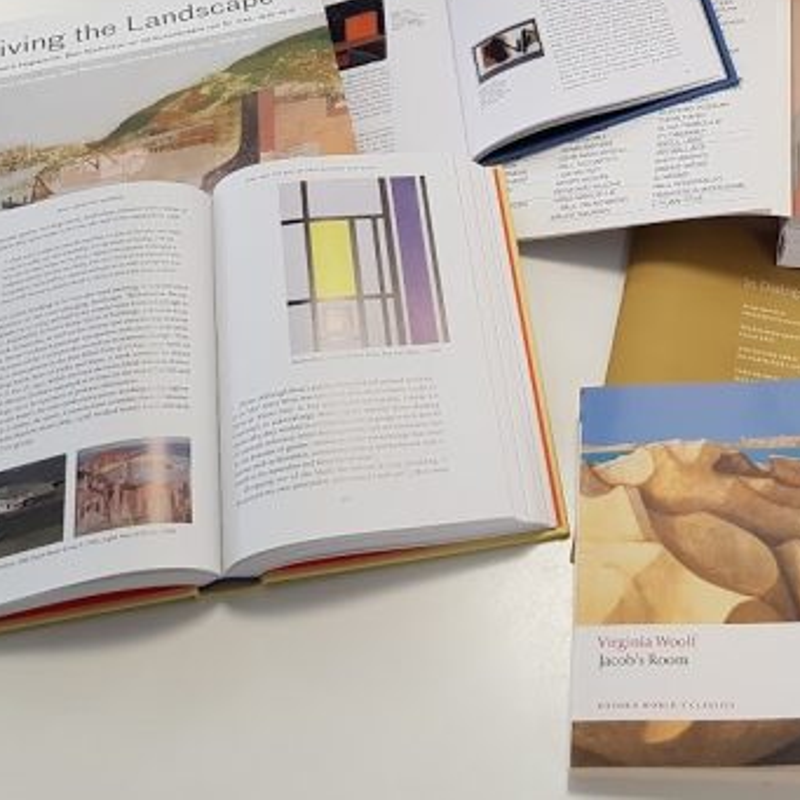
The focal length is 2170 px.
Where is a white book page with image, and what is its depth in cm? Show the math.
Location: (362, 360)
Endpoints: (362, 547), (367, 158)
Size in the image = √((367 − 362)² + (547 − 158)²) = 389 px
True size ≈ 19.8 cm
Distance from the camera = focal length × true size ÷ size in the image = 2170 × 19.8 ÷ 389 = 110.5 cm
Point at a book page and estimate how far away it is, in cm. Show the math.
Location: (62, 409)
Endpoints: (1, 611), (132, 188)
Size in the image = √((132 − 1)² + (611 − 188)²) = 443 px
True size ≈ 22.0 cm
Distance from the camera = focal length × true size ÷ size in the image = 2170 × 22.0 ÷ 443 = 107.8 cm
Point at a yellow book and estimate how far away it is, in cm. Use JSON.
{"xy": [756, 339], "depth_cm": 115.4}
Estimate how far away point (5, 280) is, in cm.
112.9
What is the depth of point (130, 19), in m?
1.292
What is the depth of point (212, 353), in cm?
110.4
